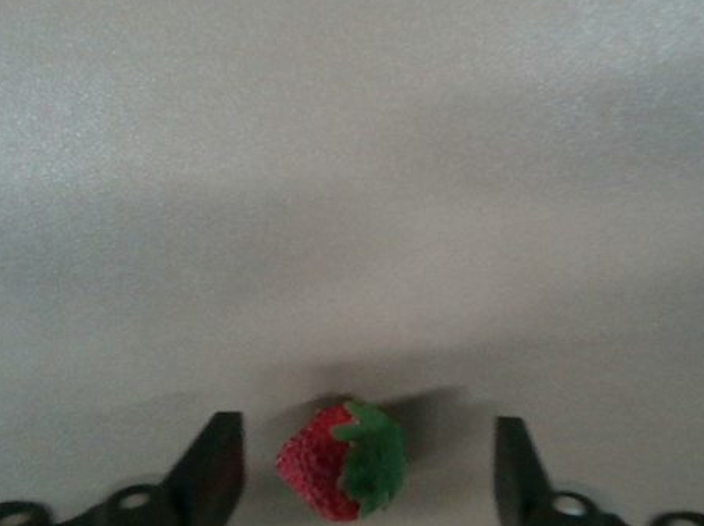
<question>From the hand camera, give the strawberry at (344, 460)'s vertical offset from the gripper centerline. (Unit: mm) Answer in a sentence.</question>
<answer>Go 5 millimeters up.</answer>
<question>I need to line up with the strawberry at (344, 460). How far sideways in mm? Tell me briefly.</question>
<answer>Something like 6 millimeters to the left.</answer>
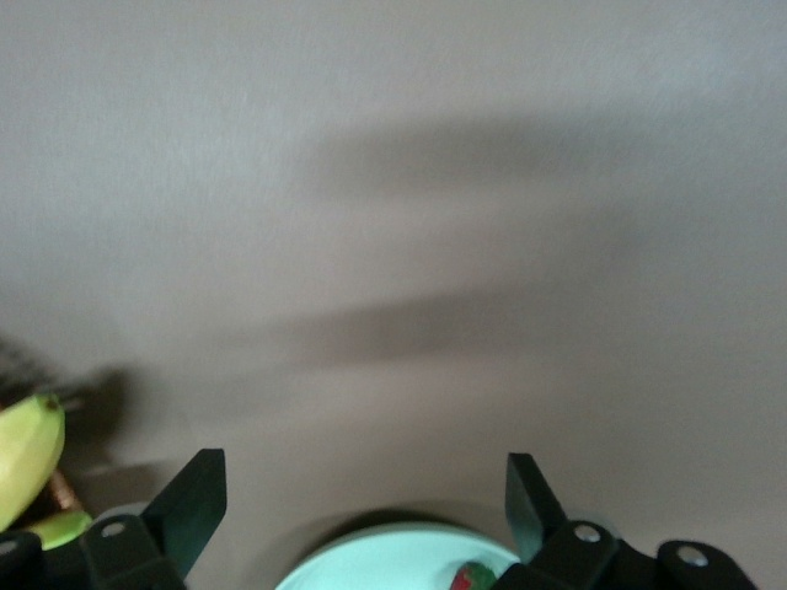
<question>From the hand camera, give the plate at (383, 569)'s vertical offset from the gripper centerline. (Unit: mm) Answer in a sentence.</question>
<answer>Go 124 millimeters down.</answer>
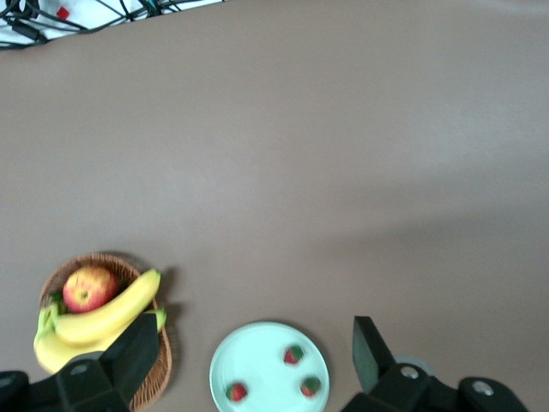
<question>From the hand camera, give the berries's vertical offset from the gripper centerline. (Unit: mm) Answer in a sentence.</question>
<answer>Go 210 millimeters down.</answer>
